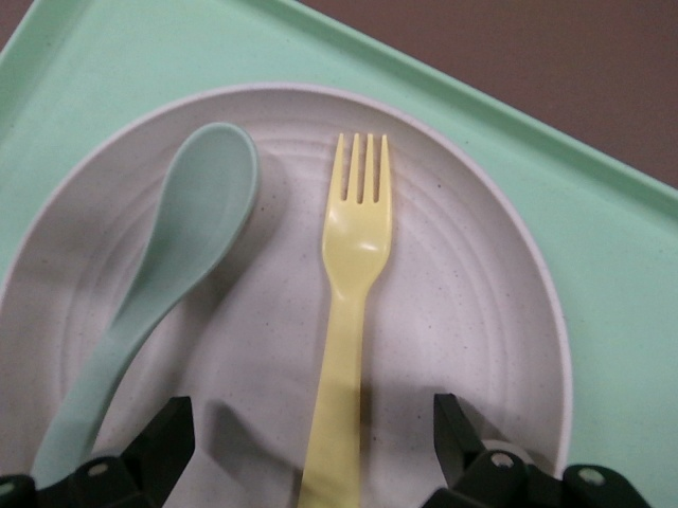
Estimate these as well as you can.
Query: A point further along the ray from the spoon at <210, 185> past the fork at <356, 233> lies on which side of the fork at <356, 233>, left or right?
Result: Right
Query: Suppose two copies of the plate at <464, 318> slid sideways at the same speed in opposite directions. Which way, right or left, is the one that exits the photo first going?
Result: Right
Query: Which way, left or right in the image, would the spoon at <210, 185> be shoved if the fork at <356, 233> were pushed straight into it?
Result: Left
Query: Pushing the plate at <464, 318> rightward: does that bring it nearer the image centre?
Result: No
